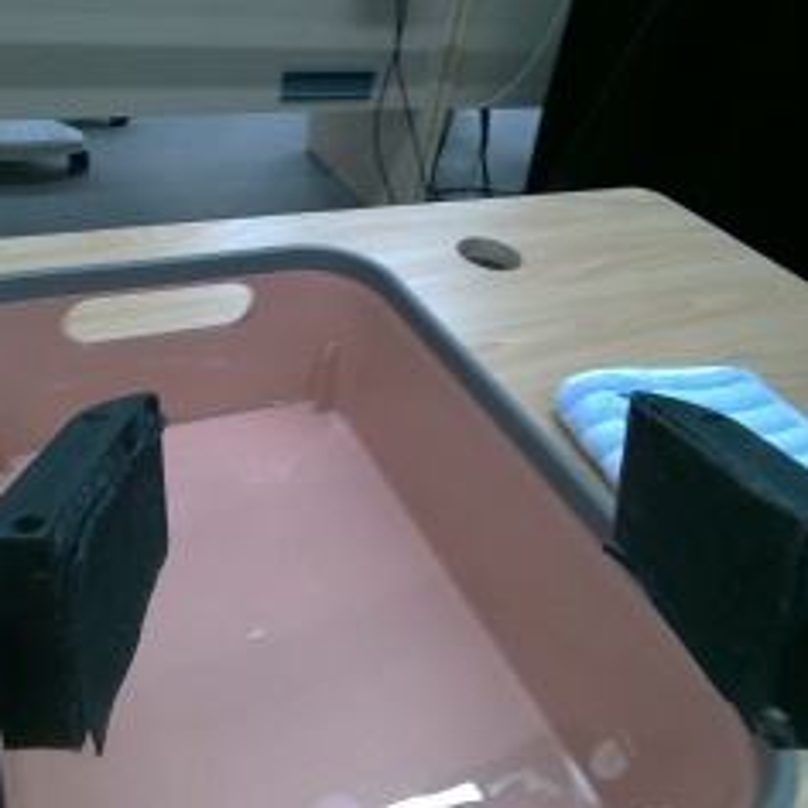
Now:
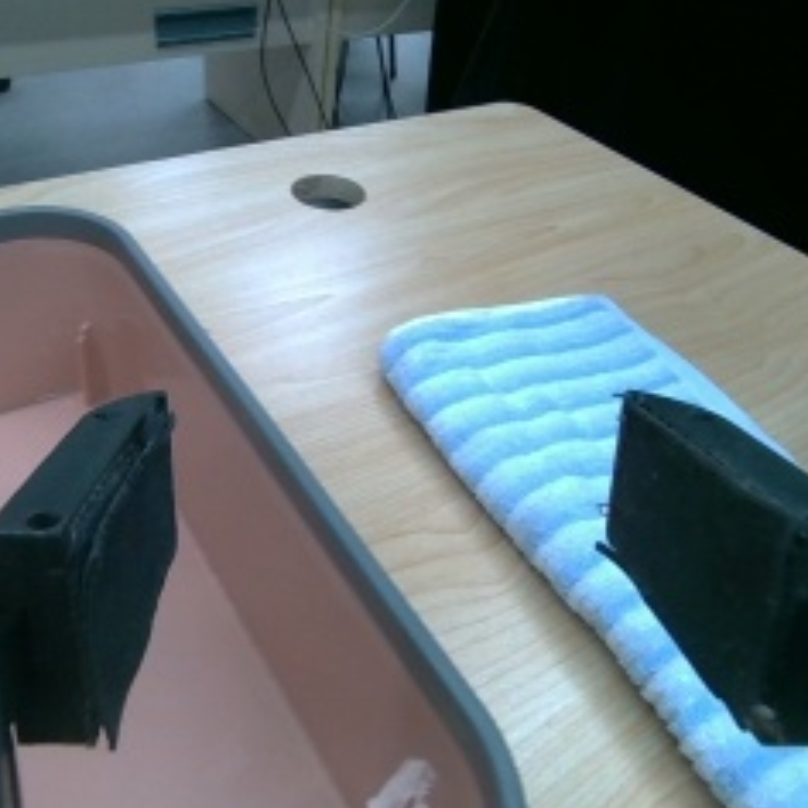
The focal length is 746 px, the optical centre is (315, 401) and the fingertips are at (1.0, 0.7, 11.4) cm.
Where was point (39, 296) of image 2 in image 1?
[300, 317]
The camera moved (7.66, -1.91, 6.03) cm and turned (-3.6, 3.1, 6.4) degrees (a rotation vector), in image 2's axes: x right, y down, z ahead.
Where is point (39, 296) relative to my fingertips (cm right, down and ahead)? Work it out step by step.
Match in image 1: (300, 317)
Lens distortion: small
Corrected for the turn = (300, 317) rotated by (3.6, -3.1, -6.4) degrees = (247, 273)
Parallax in x = 247 - 39 = 208 px
Pixels from centre = 247 - 315 = -68 px
Depth = (focal length * move right - pixels from centre * move ahead) / parallax = (746 * 7.66 - (-68) * 6.03) / 208 = (5714.36 - (-410.04)) / 208 = 6124.4 / 208 = 29.4 cm
Right of the camera = (x - centre x) * depth / focal length = (39 - 315) * 29.4 / 746 = -10.9 cm
Down from the camera = (y - centre y) * depth / focal length = (296 - 401) * 29.4 / 746 = -4.1 cm
From the fingertips = (right, down, depth) - fingertips = (-10.9, -4.1, 29.4) - (1.0, 0.7, 11.4) = (-11.9, -4.8, 18.0) cm
Between the fingers? no
